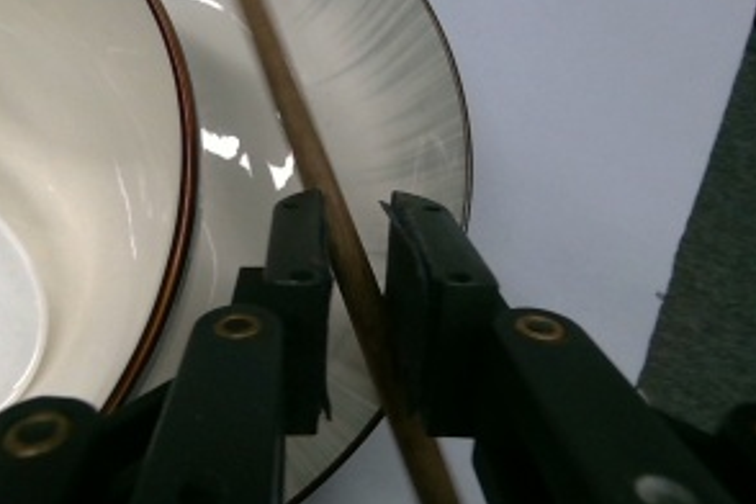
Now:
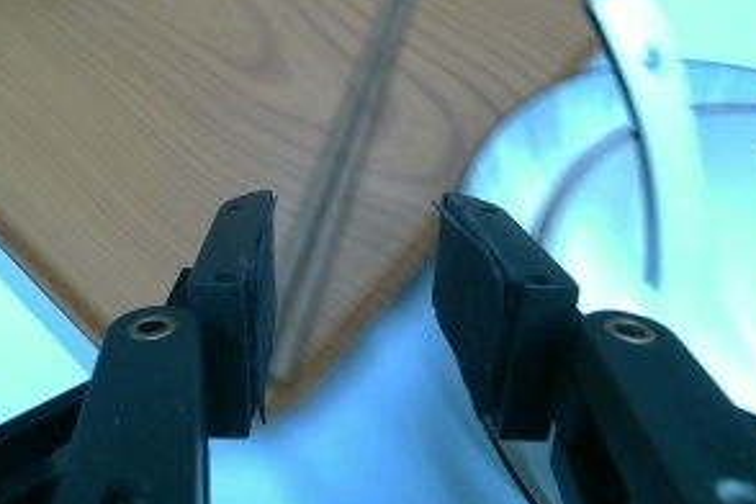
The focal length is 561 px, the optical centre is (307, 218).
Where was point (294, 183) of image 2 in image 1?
out of view
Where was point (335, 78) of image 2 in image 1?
out of view
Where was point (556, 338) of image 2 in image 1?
on the gripper
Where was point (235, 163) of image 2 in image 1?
out of view
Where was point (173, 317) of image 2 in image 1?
on the gripper
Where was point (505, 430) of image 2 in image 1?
on the gripper
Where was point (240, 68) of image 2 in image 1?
out of view
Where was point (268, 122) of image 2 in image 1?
out of view
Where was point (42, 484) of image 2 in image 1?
on the gripper
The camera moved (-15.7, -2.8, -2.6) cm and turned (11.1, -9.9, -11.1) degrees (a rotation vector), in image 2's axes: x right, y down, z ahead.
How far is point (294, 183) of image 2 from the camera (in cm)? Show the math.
Match in image 1: out of view, so can't triangulate
Estimated depth ≈ 20.4 cm
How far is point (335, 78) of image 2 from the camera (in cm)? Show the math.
Match in image 1: out of view, so can't triangulate
Estimated depth ≈ 22.6 cm
